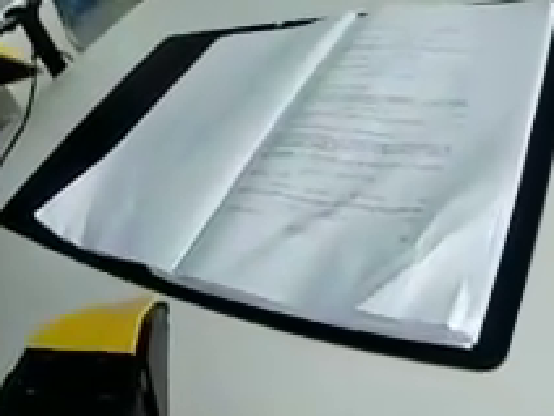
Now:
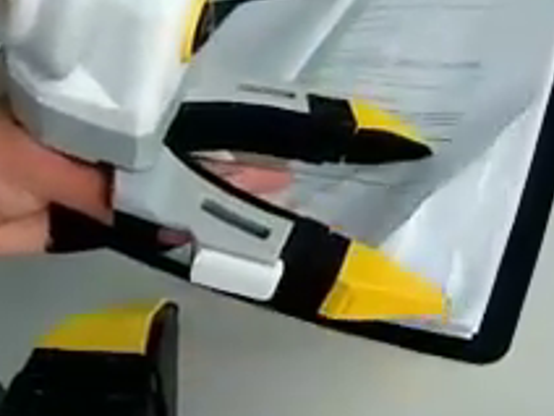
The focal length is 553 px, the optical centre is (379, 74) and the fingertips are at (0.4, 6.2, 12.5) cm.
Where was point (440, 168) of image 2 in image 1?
[431, 195]
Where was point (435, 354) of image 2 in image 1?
[432, 362]
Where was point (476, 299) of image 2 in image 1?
[474, 311]
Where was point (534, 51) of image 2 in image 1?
[516, 90]
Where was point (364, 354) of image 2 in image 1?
[359, 362]
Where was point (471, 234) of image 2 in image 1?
[464, 254]
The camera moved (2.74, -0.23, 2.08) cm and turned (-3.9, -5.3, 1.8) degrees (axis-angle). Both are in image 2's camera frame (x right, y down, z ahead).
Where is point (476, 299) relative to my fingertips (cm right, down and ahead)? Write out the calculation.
Same point in image 1: (474, 311)
Lens distortion: noticeable, but triangulation still works here
With the camera's turn undone = (474, 311) rotated by (3.9, 5.3, -1.8) degrees = (531, 268)
Disparity in x = 531 - 476 = 55 px
Pixels from centre = 531 - 379 = 152 px
Depth = (focal length * move right - pixels from centre * move ahead) / disparity = (553 * 2.74 - 152 * 2.08) / 55 = (1515.22 - 316.16) / 55 = 1199.06 / 55 = 21.8 cm
Right of the camera ≈ 4.1 cm
Down from the camera ≈ 9.5 cm
Offset = (right, down, depth) - fingertips = (4.1, 9.5, 21.8) - (0.4, 6.2, 12.5) = (3.7, 3.3, 9.3) cm
Would the fingertips close on that exact spot? no
